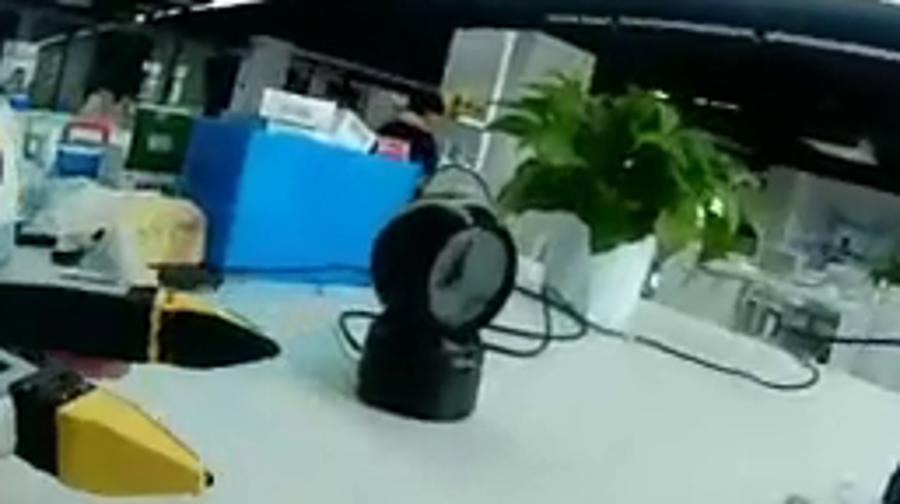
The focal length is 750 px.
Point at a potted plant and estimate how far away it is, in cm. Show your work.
Location: (614, 159)
Edges: (556, 82), (665, 250)
Span in the image = √((665 - 556)² + (250 - 82)²) = 200 px
Actual span ≈ 25.3 cm
Depth = focal length · actual span / span in the image = 750 · 25.3 / 200 = 94.9 cm
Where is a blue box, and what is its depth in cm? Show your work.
Location: (295, 204)
Edges: (275, 270), (311, 138)
Span in the image = √((311 - 275)² + (270 - 138)²) = 137 px
Actual span ≈ 13.6 cm
Depth = focal length · actual span / span in the image = 750 · 13.6 / 137 = 74.5 cm
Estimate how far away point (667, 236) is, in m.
0.88
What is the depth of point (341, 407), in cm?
44.2
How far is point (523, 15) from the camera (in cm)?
523.2
